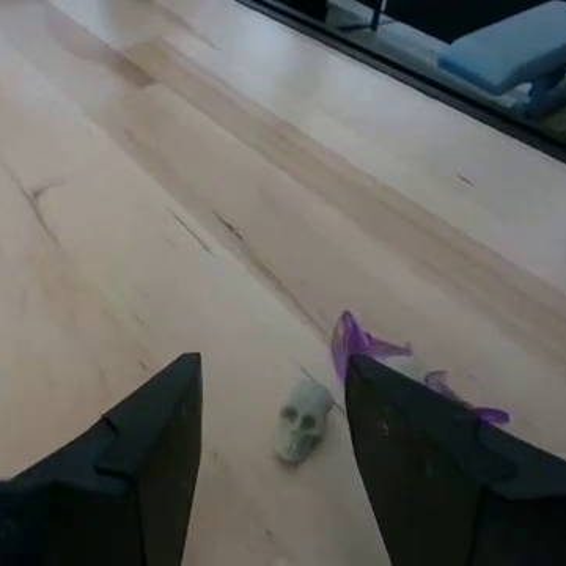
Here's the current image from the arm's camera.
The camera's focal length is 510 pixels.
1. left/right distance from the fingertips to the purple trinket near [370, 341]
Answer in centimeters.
Probably 2.9 cm right.
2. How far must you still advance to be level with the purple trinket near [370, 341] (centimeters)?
3.2 cm ahead.
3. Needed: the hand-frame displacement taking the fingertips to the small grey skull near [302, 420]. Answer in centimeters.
The small grey skull near [302, 420] is 0.8 cm right, 1.8 cm down and 0.9 cm forward.
